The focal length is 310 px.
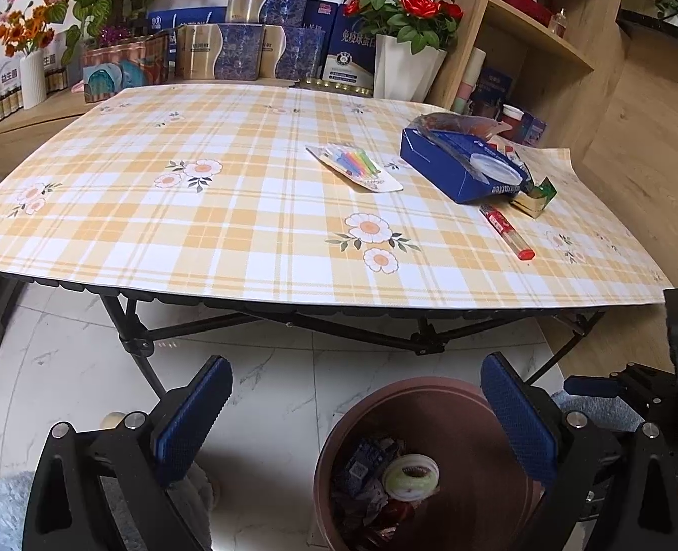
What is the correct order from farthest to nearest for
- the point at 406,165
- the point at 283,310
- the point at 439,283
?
the point at 406,165
the point at 439,283
the point at 283,310

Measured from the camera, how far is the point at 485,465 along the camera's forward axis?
0.329 metres

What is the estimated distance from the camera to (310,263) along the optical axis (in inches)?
8.24

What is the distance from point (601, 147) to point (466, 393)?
89.4cm

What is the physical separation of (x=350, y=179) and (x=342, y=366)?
1.681ft

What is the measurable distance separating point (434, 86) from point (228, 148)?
618mm

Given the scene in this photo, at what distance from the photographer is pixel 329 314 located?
194 millimetres

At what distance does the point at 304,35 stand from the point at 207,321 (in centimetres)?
76.8

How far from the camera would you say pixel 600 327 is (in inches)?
25.49

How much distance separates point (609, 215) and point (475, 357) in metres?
0.533

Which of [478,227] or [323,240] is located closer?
[323,240]

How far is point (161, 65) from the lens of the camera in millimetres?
574

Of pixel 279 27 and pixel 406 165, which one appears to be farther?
pixel 279 27

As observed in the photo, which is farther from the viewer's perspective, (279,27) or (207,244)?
(279,27)

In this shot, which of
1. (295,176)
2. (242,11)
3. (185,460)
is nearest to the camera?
(185,460)

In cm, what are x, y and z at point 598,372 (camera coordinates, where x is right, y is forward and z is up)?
(74.8, 63.1, -29.3)

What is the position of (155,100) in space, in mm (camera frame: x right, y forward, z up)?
(-331, 416, 306)

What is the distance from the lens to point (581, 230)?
0.381m

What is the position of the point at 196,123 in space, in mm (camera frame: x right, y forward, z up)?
(-197, 352, 204)

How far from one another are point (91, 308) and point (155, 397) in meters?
0.340

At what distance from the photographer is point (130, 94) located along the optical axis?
0.440 meters

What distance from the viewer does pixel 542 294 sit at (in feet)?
0.791

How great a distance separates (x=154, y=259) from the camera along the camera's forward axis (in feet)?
0.597
